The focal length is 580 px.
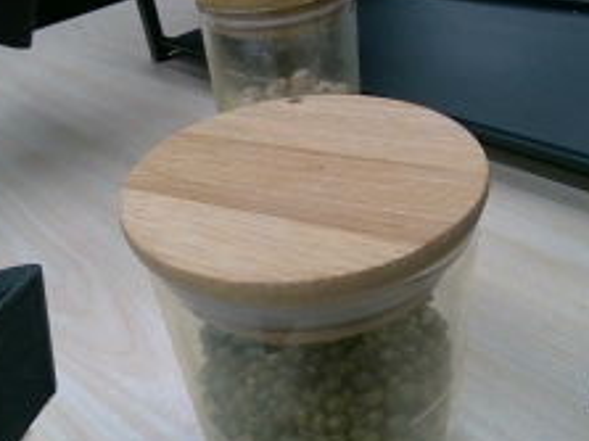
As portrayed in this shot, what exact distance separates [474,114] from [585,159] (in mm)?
69

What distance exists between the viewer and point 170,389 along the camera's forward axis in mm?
215

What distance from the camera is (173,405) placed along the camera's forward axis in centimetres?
20.9

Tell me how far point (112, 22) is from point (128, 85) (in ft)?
0.67

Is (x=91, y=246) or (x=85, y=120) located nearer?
(x=91, y=246)

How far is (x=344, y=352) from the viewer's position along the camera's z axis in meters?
0.12

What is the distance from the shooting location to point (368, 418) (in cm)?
13.6

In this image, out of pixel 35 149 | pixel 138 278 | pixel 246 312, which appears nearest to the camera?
pixel 246 312

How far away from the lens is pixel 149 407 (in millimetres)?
208

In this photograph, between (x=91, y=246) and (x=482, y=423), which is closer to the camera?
(x=482, y=423)

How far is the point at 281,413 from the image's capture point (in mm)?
135

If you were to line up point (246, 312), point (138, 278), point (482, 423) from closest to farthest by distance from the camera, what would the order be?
1. point (246, 312)
2. point (482, 423)
3. point (138, 278)

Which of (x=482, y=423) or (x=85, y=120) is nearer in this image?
(x=482, y=423)

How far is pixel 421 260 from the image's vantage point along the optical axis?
11.3 centimetres

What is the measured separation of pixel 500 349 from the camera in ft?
0.70

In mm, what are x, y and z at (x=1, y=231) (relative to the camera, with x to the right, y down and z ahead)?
(-165, 6, 315)

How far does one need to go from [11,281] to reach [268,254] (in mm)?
50

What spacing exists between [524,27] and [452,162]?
1.109 ft

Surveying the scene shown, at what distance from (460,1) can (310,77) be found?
269 mm

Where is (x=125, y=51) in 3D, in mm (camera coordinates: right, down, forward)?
(-159, -158, 538)

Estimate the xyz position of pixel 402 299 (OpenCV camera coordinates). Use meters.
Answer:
(0.022, 0.016, 0.117)

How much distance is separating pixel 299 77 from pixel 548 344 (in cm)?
15.6

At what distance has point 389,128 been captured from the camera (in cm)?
15.2
